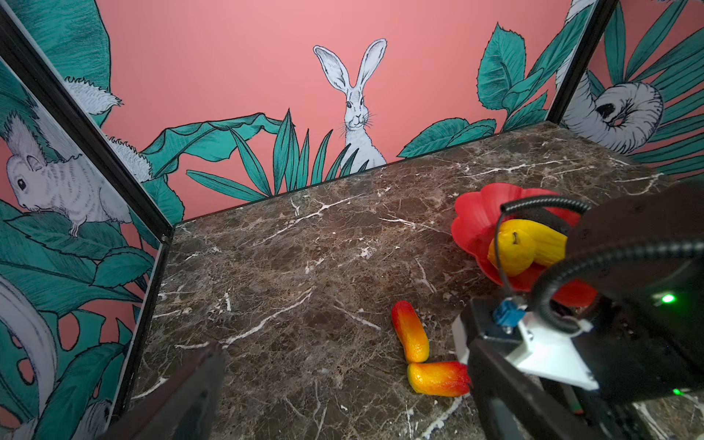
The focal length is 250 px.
point <600, 215> depth:
15cm.
direct distance point <250, 421>–point <437, 58>:
75cm.
more distant: point <450, 65> or point <250, 421>:
Point <450, 65>.
measured depth of point <626, 400>:
17cm.
point <524, 149> distance from point <600, 215>:
65cm.
depth of point <437, 58>:
60cm.
point <450, 65> distance from point <626, 400>:
66cm.
nearer the camera, point <524, 149> or point <52, 32>:
Point <52, 32>.
